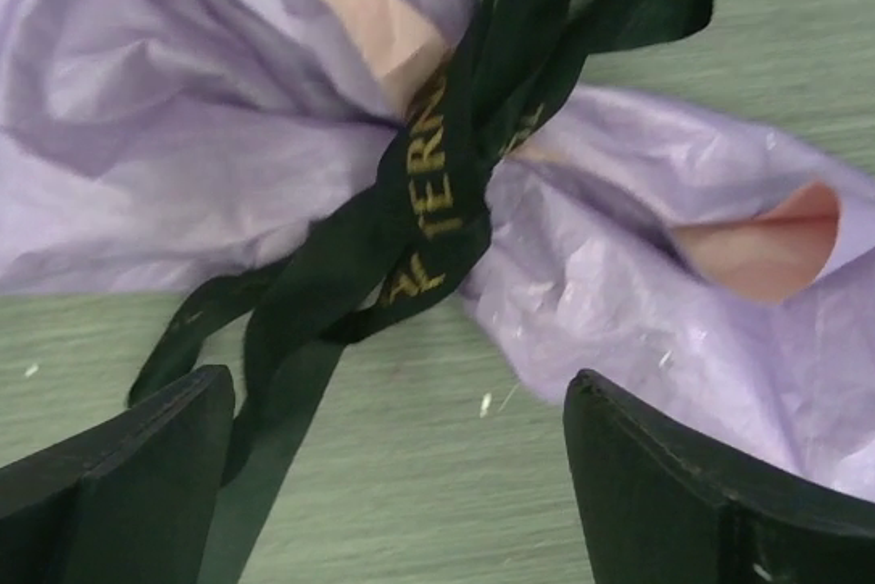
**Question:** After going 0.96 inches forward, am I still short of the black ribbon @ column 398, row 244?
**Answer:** yes

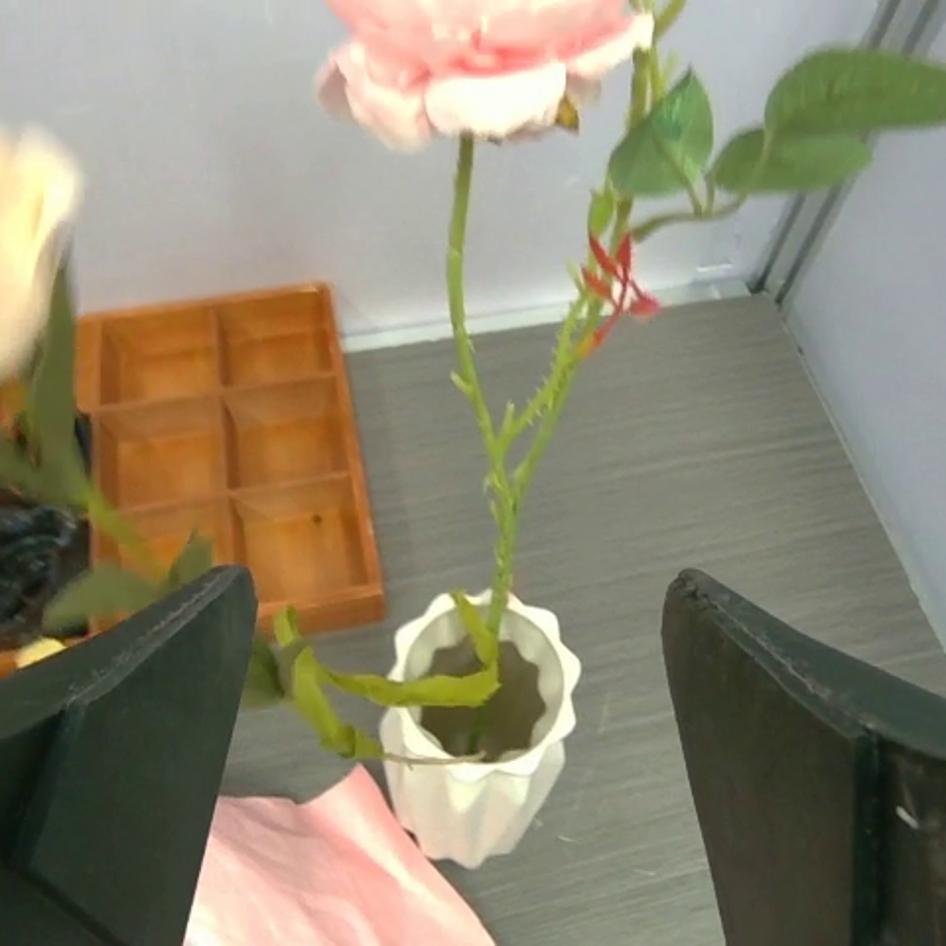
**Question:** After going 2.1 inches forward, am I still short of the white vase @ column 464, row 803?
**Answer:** no

